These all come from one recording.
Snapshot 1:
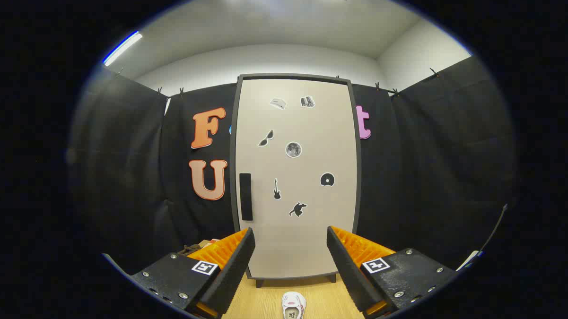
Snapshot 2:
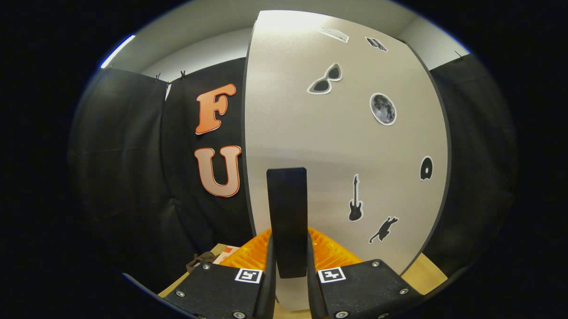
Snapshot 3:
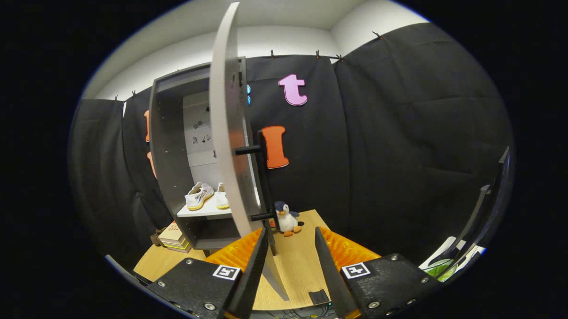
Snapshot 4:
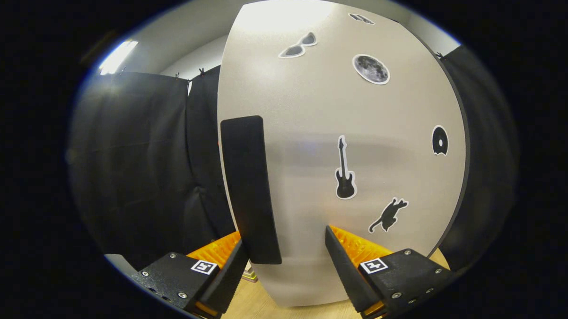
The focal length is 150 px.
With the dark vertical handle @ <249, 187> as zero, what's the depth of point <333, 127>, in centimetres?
2.4
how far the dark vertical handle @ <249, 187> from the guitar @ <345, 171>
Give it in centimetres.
8.4
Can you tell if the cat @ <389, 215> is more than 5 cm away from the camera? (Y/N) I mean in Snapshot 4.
Y.
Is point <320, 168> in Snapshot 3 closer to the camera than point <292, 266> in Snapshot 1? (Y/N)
N.
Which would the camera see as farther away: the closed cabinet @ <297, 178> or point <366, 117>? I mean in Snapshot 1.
point <366, 117>
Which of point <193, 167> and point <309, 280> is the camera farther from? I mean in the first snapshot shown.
point <193, 167>
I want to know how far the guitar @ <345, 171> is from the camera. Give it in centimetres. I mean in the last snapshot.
13.1
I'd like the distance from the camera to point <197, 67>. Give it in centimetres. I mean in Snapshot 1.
114.5
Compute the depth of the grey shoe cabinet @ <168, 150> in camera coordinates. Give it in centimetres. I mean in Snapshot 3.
50.4
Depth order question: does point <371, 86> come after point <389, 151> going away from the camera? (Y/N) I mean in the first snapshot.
Y.
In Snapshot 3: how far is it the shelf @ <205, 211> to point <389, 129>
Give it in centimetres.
102.0
